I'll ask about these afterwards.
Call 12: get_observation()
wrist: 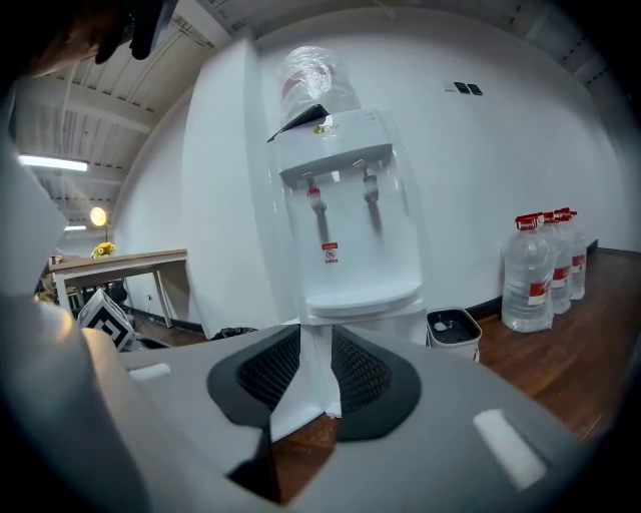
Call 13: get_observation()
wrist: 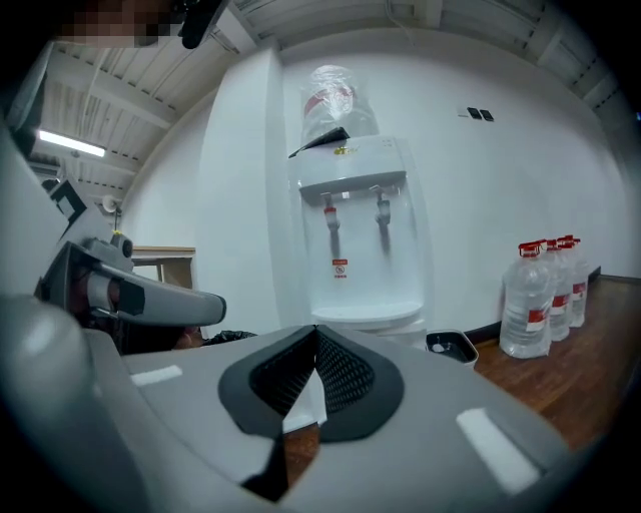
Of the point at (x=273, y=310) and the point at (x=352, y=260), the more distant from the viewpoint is the point at (x=273, y=310).
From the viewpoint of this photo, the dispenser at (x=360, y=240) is 0.328 meters away.
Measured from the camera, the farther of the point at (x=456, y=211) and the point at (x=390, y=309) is the point at (x=456, y=211).
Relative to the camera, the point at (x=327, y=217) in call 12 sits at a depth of 0.316 meters.
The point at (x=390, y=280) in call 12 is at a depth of 0.296 meters.
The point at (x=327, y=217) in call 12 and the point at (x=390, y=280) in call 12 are 0.187 meters apart.
